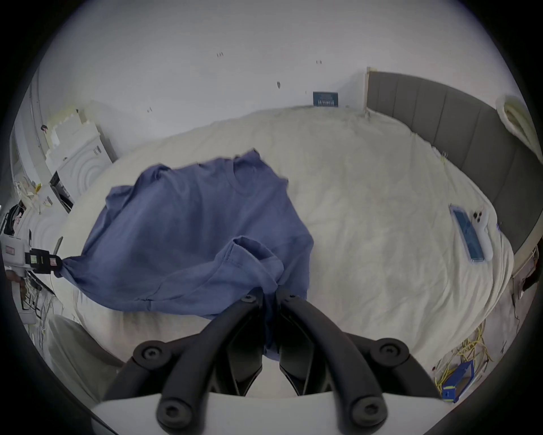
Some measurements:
The spot at x=334, y=218 sits 25.9 cm from the camera.
As far as I can tell, the spot at x=195, y=262 is 23.5 cm from the camera.
Comparing the spot at x=267, y=189 with the spot at x=317, y=320, the nearer to the camera is the spot at x=317, y=320.
Of the two, the spot at x=380, y=140 and the spot at x=409, y=204, the farther is the spot at x=380, y=140.
The camera is separated from the spot at x=226, y=227 by 26.9 cm.
